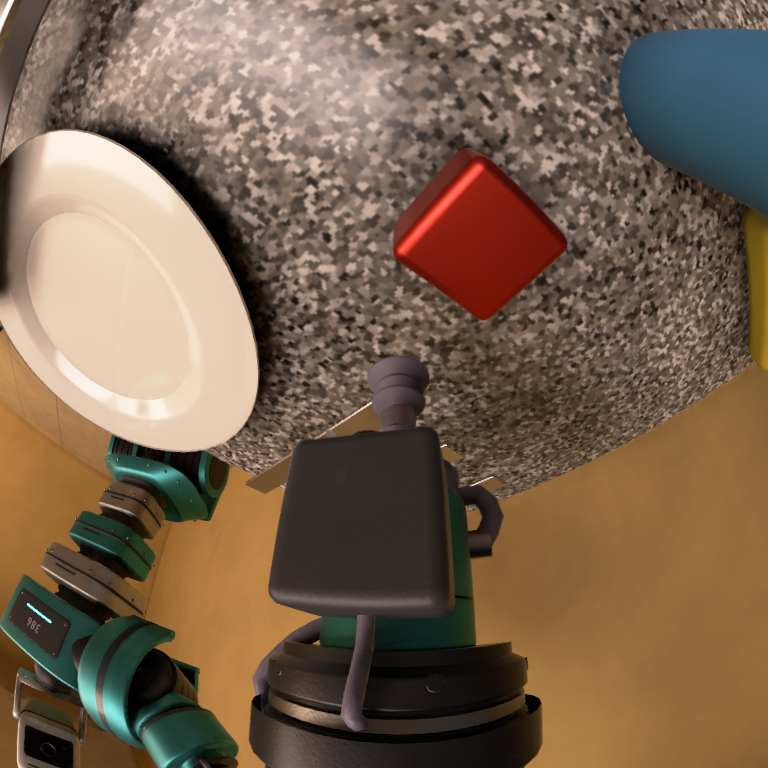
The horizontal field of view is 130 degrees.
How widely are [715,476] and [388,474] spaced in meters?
0.578

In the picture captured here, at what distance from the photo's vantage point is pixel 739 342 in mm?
159

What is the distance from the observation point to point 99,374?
207mm

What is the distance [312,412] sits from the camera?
9.09 inches

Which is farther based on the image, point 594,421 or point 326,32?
point 594,421

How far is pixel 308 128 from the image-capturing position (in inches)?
4.20

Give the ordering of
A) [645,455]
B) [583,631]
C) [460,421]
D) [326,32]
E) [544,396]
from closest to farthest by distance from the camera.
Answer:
[326,32] → [544,396] → [460,421] → [583,631] → [645,455]

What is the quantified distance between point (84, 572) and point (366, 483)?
1.796 feet

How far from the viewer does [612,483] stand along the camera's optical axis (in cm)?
46.5

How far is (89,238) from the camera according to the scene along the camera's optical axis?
0.420 feet

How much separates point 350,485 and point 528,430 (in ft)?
0.691

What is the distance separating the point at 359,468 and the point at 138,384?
23.7cm

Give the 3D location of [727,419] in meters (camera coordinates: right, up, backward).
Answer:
(0.549, -0.057, -0.341)

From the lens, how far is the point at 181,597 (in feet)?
5.530

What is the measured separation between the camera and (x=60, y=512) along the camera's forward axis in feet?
6.900

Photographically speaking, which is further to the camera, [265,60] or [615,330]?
[615,330]

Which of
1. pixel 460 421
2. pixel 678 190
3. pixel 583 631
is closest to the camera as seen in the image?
pixel 678 190

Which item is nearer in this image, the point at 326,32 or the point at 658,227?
the point at 326,32

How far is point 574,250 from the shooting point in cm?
13.7

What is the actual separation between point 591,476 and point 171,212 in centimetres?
64.4

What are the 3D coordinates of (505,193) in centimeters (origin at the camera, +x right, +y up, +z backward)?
(3.9, 6.2, -9.3)

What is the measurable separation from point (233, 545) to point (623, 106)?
6.139 feet

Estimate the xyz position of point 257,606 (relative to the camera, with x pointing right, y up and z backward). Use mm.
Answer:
(-473, -832, -1019)
